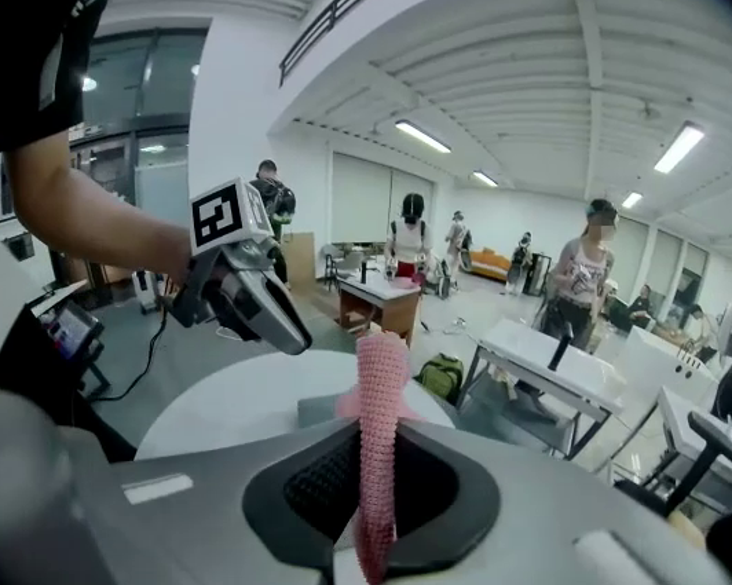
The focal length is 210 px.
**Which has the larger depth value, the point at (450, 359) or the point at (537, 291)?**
point at (537, 291)

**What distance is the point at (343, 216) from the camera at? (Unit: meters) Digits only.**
4.30

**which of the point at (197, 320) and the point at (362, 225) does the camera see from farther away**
point at (362, 225)

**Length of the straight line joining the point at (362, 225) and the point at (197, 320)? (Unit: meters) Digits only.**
4.76

